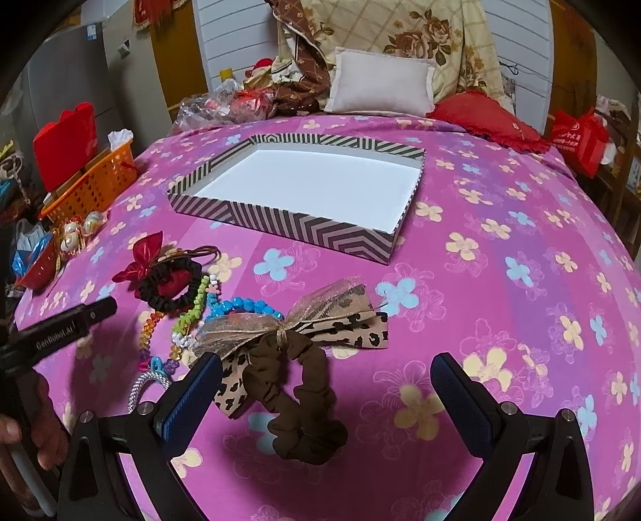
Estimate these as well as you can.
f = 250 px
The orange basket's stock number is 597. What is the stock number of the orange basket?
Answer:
It's 597.
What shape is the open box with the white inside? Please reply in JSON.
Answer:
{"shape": "rectangular"}
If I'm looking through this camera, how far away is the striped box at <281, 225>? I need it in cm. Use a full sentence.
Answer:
As far as I can tell, the striped box at <281, 225> is 23.8 cm from the camera.
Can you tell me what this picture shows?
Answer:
A gripper reaches over a surface covered in purple floral fabric, where hair accessories lie near an open box with a zigzag pattern, with pillows and household clutter behind.
